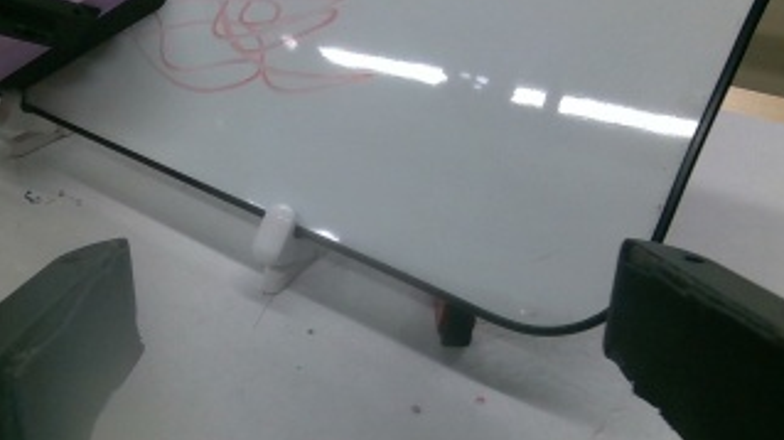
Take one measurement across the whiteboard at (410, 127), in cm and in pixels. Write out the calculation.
Actual size ≈ 23.9 cm
Endpoints: (82, 127), (704, 127)
Apparent size = 704 − 82 = 622 px
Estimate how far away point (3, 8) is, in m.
0.202
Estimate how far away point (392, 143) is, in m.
0.186
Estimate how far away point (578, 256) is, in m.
0.159
